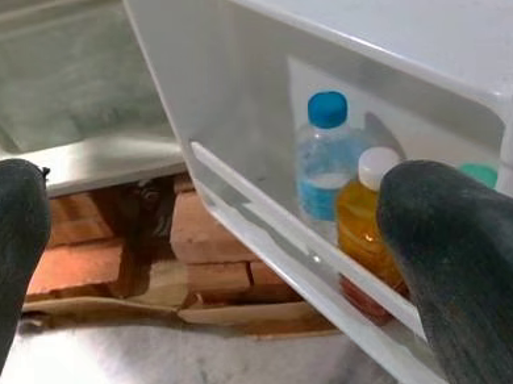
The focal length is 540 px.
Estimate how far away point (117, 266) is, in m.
0.915
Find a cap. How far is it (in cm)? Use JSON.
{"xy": [375, 163], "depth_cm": 40.0}
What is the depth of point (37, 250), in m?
0.098
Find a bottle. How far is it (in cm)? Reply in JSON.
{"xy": [329, 147], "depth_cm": 43.6}
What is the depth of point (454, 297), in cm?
8.0
